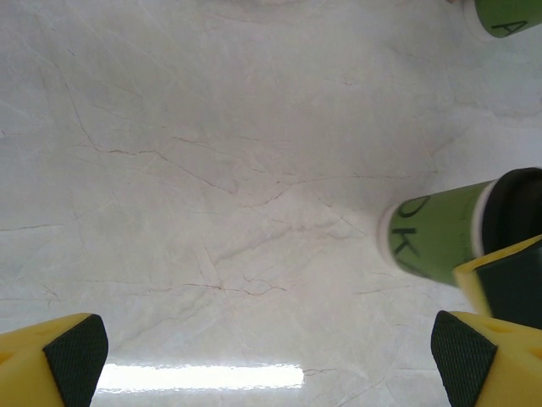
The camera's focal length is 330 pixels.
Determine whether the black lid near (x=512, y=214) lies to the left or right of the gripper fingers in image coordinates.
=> right
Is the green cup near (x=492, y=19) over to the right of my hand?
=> yes
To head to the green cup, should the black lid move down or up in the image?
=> up
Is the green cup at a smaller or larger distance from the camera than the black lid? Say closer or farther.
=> farther
